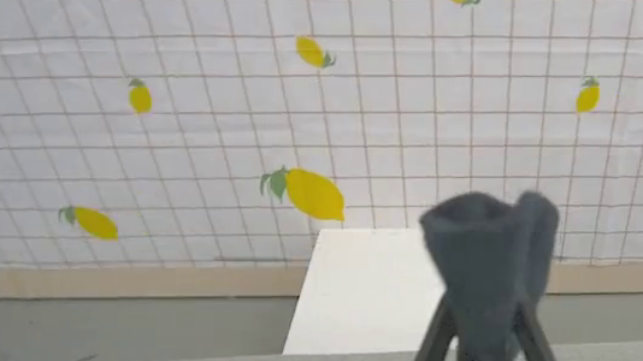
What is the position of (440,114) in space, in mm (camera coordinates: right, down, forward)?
(161, -92, 819)

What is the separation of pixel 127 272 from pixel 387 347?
1.762 ft

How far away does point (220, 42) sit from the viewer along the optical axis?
0.826 meters

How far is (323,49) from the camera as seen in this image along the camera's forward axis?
31.67 inches

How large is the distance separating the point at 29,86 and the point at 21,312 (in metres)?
0.441

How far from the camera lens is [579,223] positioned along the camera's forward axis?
865 mm

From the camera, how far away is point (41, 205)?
1020mm

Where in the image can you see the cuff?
[482, 231]

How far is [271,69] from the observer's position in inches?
32.75

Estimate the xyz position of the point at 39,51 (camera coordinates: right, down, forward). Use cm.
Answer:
(-35.3, -16.1, 87.7)

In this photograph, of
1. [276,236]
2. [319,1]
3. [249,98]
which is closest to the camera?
[319,1]

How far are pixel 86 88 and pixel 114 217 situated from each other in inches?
8.39

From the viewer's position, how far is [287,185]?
922mm

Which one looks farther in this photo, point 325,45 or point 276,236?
point 276,236

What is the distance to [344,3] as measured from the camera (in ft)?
2.521

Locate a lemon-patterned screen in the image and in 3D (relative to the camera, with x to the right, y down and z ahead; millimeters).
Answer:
(320, 52), at (2, -164, 807)

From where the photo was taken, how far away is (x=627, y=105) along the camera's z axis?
75.9 centimetres

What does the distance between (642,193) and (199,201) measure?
0.675 meters

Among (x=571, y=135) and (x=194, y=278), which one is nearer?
(x=571, y=135)
